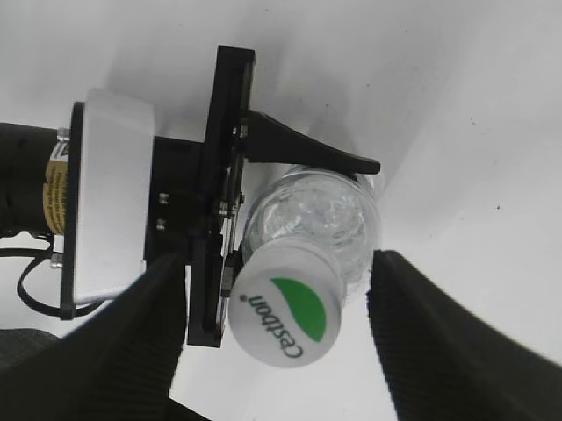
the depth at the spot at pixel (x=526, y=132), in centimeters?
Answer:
24.9
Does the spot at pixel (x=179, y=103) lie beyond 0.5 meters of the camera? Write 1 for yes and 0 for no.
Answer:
0
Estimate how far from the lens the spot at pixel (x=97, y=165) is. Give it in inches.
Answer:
5.2
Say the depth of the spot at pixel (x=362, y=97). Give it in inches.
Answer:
10.3
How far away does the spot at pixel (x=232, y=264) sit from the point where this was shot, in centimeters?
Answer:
22.3
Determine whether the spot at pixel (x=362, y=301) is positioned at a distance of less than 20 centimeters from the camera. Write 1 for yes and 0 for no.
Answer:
0
